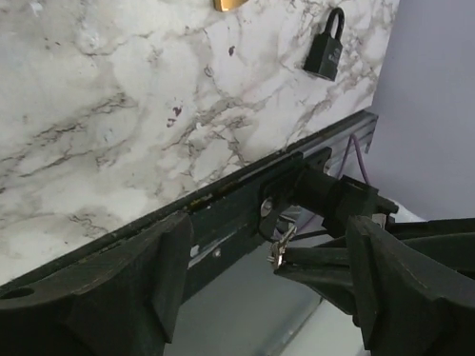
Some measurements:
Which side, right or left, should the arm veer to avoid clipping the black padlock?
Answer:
Left.
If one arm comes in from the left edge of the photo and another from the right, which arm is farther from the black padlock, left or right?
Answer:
Left.
